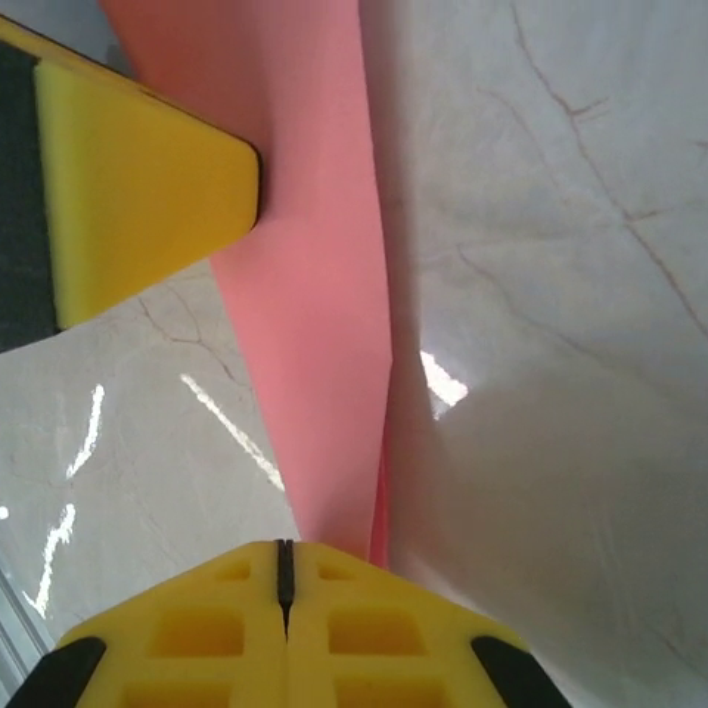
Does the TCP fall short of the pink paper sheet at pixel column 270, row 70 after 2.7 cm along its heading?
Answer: yes
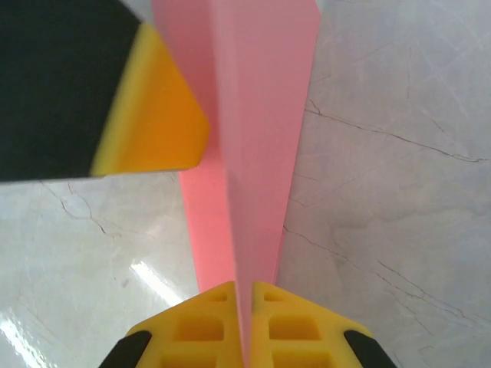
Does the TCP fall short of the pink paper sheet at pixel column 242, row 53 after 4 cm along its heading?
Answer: yes
